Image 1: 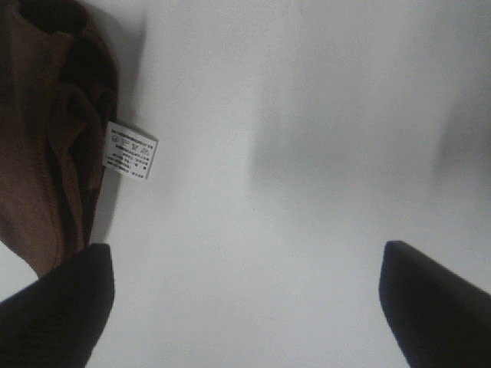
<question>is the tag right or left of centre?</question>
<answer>left</answer>
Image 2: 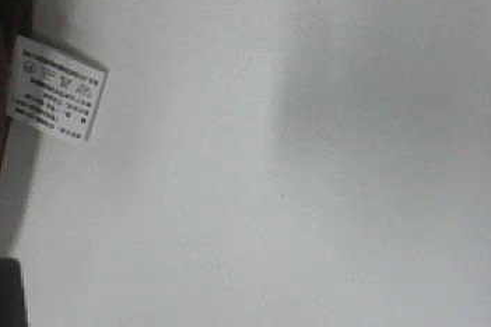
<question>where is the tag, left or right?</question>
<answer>left</answer>
